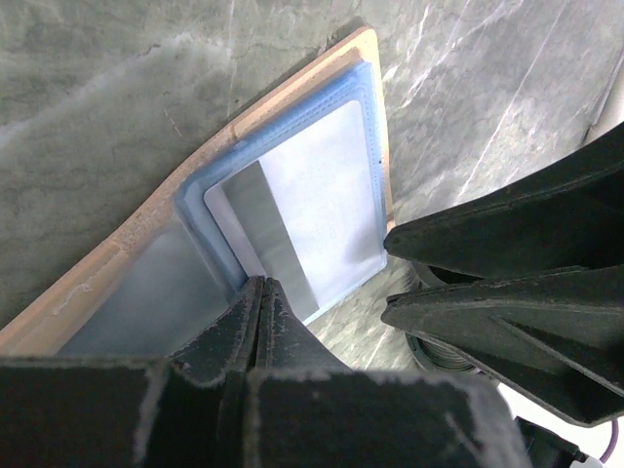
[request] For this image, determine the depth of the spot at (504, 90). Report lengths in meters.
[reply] 0.250 m
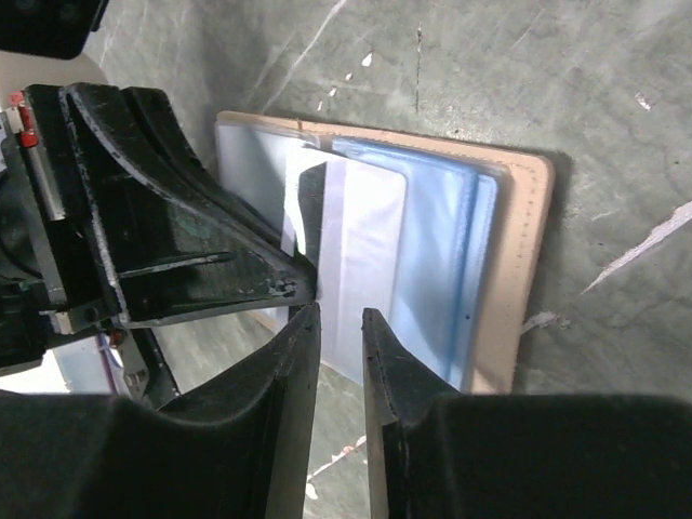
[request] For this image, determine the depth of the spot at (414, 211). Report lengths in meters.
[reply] 0.152 m
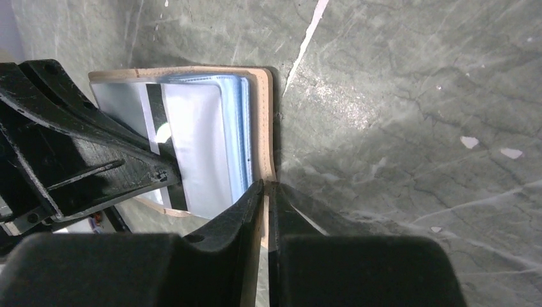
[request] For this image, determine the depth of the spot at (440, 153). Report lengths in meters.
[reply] 0.094 m
